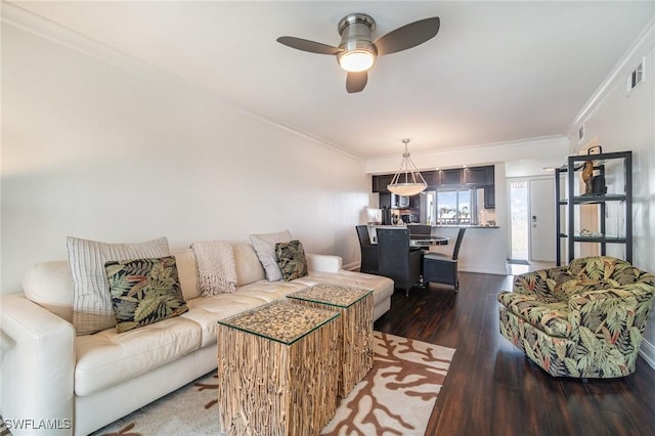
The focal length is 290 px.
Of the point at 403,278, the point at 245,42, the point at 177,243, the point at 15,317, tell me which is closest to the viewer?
the point at 15,317

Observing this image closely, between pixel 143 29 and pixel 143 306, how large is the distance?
6.52 ft

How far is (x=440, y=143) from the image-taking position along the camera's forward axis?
214 inches

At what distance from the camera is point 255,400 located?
4.78 feet

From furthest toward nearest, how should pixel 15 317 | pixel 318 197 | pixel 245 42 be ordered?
pixel 318 197
pixel 245 42
pixel 15 317

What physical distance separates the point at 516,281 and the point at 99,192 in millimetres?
3866

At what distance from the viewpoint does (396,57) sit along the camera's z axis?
2.48 metres

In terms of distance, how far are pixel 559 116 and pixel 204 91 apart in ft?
15.3

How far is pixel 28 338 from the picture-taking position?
1.37 m

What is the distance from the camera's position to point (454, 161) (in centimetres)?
586

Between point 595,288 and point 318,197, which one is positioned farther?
point 318,197

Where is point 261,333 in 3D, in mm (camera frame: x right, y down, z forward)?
(-339, 591, 1471)

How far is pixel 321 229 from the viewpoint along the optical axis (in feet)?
17.0

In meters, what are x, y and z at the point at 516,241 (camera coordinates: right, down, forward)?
(5.03, 0.61, 7.63)

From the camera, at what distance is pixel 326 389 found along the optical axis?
5.44ft

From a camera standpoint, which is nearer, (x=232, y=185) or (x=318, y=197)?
(x=232, y=185)

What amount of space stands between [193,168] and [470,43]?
281 cm

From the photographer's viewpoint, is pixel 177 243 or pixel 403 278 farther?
pixel 403 278

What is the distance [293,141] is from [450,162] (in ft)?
11.0

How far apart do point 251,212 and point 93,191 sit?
169 cm

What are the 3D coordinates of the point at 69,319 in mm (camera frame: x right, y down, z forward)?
(-1662, 655, 1843)

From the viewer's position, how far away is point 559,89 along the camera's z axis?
3156 mm

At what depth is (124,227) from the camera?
8.16 ft
